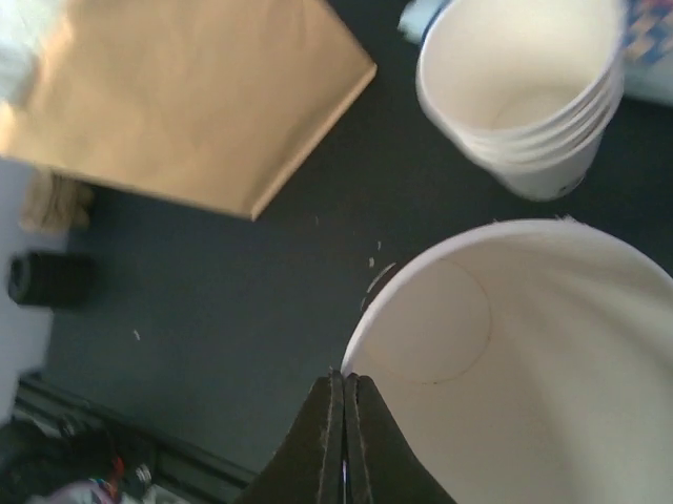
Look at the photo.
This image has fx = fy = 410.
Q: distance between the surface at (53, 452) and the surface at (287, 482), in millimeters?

538 mm or so.

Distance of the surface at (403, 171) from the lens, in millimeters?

388 mm, roughly.

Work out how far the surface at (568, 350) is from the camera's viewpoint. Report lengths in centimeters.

That's 13.8 cm.

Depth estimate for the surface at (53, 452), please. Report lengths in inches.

It's about 17.8 in away.

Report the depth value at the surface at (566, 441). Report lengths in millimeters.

About 134 mm from the camera.

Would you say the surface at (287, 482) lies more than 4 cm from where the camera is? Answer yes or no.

yes

